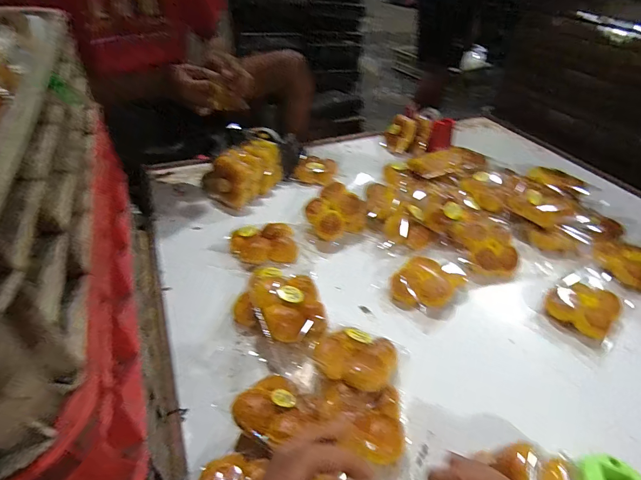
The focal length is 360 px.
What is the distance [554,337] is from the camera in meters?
0.589

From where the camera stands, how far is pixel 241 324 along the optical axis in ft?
1.967

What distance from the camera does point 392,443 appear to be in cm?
43.4

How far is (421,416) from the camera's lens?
1.613ft

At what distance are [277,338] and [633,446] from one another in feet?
1.689

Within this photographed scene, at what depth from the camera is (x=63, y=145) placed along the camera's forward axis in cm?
35.9

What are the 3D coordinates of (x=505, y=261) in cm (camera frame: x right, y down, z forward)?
(36.3, 4.2, 68.6)

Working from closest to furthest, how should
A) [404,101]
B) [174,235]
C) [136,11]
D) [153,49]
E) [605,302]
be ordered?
[605,302] → [174,235] → [136,11] → [153,49] → [404,101]

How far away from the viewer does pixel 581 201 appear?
2.739 feet

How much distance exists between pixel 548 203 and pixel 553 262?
141mm

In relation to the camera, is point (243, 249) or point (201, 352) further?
point (243, 249)

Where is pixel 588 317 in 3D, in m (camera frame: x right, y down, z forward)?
(0.466, 0.135, 0.593)

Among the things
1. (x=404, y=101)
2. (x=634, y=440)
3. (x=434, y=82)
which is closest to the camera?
(x=634, y=440)

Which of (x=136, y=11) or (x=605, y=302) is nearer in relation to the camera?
(x=605, y=302)

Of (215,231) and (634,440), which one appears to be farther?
(215,231)

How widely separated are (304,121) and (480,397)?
0.989m

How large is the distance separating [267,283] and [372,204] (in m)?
0.335

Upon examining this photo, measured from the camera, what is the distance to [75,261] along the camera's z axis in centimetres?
32.9

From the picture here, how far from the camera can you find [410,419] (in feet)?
1.597

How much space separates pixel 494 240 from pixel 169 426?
0.627m

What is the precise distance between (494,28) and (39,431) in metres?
1.848

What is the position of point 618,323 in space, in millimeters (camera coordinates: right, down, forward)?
(519, 146, 590)

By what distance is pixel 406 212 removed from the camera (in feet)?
2.509
